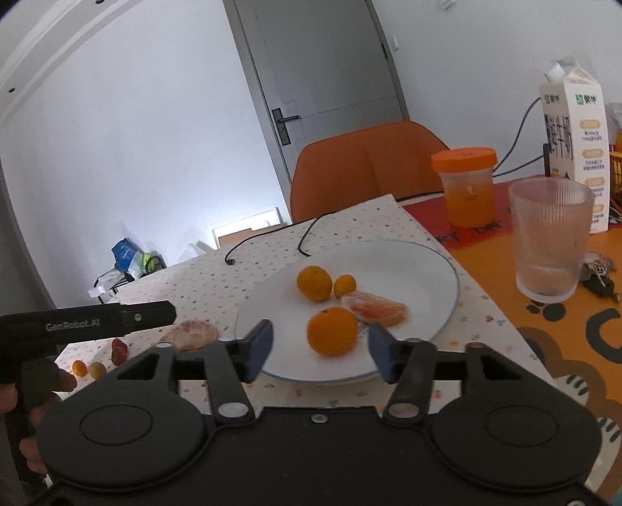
1. How far off is the surface at (189, 27) from whoever took this picture? A rough figure will do. Tell me briefly.
Depth: 129 cm.
2. From the camera's point of view, which is nearer: the surface at (540, 254) or the surface at (273, 155)? Tell me briefly.
Pretty sure it's the surface at (540, 254).
3. Is the surface at (279, 173) in excess of 90 cm from the lens? Write 1 for yes and 0 for no.
1
4. Estimate how far from the lens the surface at (476, 41) is. A rough figure will do. Tell me briefly.
67 cm, roughly.
5. Estimate the camera's range to the surface at (397, 242). A rough figure will do. Tell me briefly.
Maybe 31 cm.
